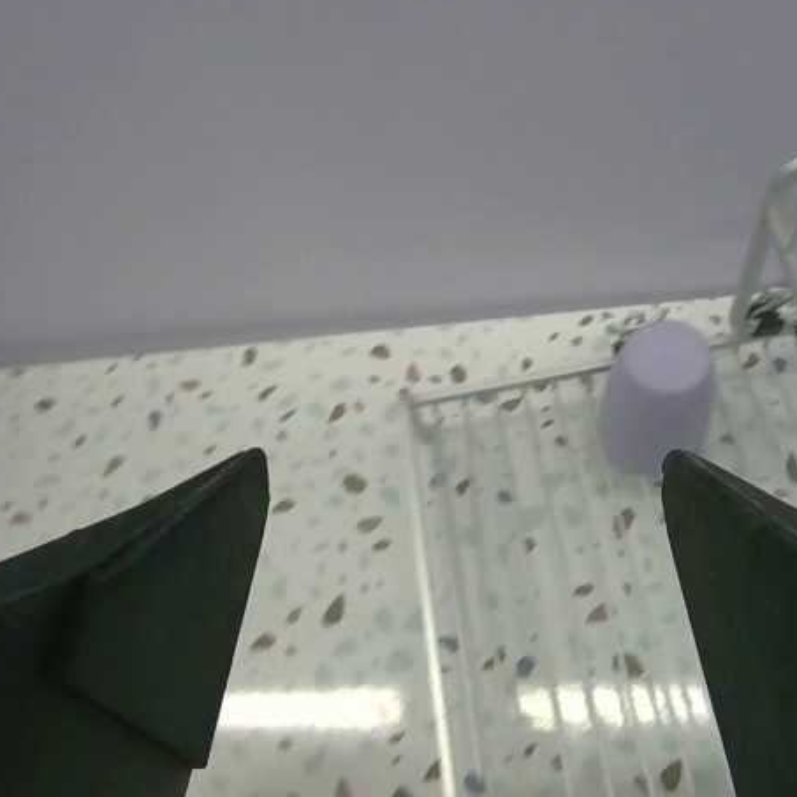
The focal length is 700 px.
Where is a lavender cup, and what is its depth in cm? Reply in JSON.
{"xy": [657, 409], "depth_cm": 42.2}
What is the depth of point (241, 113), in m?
0.446
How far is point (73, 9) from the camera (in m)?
0.384
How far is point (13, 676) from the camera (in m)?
0.070
